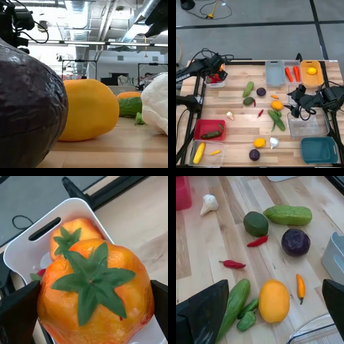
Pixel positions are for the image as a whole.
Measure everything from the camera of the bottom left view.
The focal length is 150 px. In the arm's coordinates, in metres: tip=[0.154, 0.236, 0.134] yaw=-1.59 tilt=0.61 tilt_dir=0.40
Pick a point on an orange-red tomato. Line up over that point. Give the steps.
Orange-red tomato: pixel (93, 289)
Going straight down, the gripper lands at: (95, 288)
Error right in the image: about 0.005 m
Error up in the image: about -0.001 m
Image right, in the arm's axes = (cos(yaw), sin(yaw)) = (cos(-1.59), sin(-1.59)) = (-0.019, -1.000)
Image up, in the arm's axes = (-sin(yaw), cos(yaw)) = (1.000, -0.019)
Move = error right * image right + error up * image up = 0.005 * (-0.019, -1.000) + (-0.001) * (1.000, -0.019) = (-0.001, -0.005) m
Goal = tip + move = (0.154, 0.236) + (-0.001, -0.005) = (0.153, 0.231) m
Distance to move = sqrt((-0.001)^2 + (-0.005)^2) = 0.005 m
Lined up already (within 0.02 m)? 0.005 < 0.02, so yes
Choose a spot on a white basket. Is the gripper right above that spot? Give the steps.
White basket: pixel (30, 239)
Going straight down, the gripper lands at: (95, 288)
Error right in the image: about -0.108 m
Error up in the image: about 0.075 m
Image right, in the arm's axes = (cos(yaw), sin(yaw)) = (cos(-1.59), sin(-1.59)) = (-0.019, -1.000)
Image up, in the arm's axes = (-sin(yaw), cos(yaw)) = (1.000, -0.019)
Move = error right * image right + error up * image up = -0.108 * (-0.019, -1.000) + 0.075 * (1.000, -0.019) = (0.077, 0.107) m
Goal = tip + move = (0.154, 0.236) + (0.077, 0.107) = (0.231, 0.343) m
Distance to move = sqrt(0.077^2 + 0.107^2) = 0.132 m
Lined up (within 0.02 m)? 0.132 >= 0.02, so no
